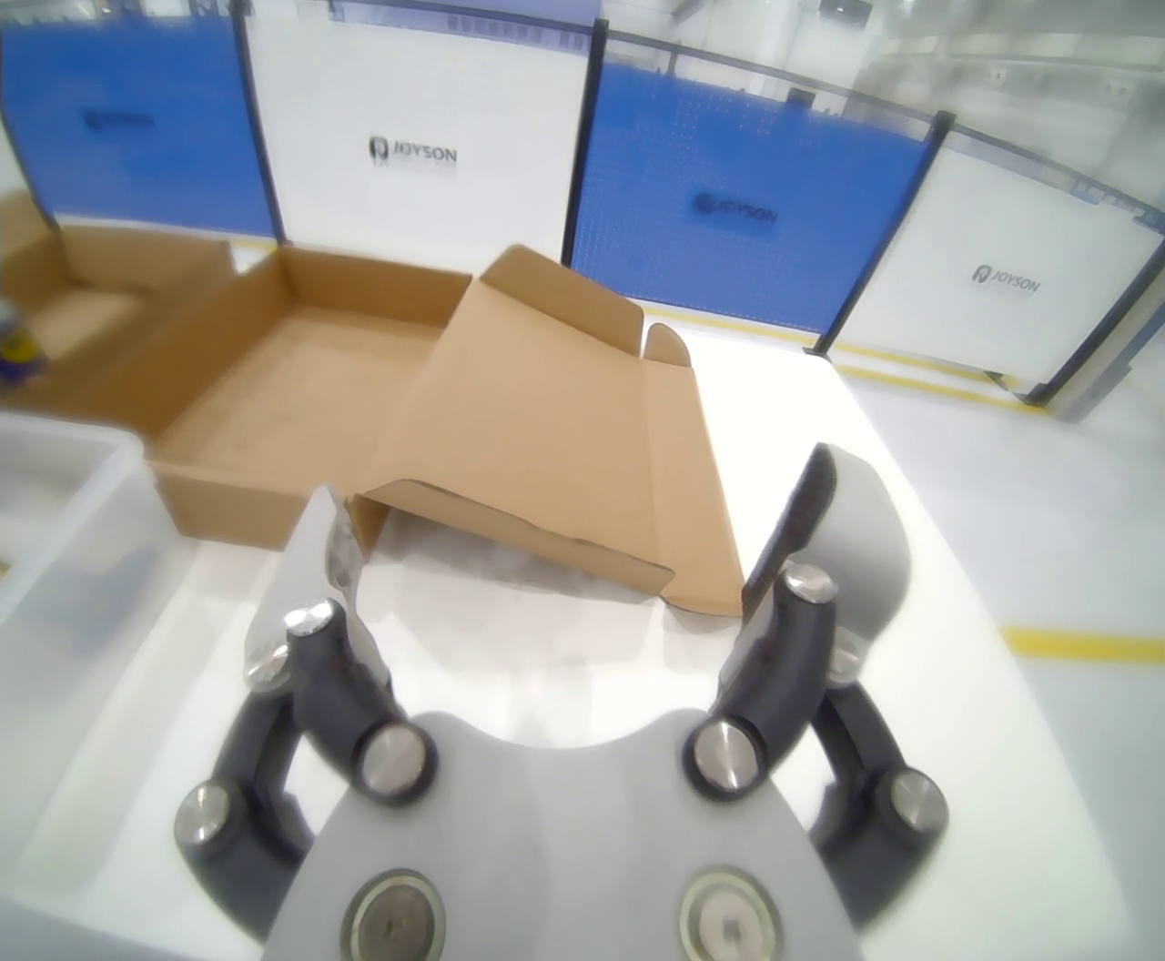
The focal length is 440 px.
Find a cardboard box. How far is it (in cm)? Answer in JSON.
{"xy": [503, 405], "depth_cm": 34.7}
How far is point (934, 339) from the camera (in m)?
2.484
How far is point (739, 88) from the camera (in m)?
1.737
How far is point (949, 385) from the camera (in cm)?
255.4
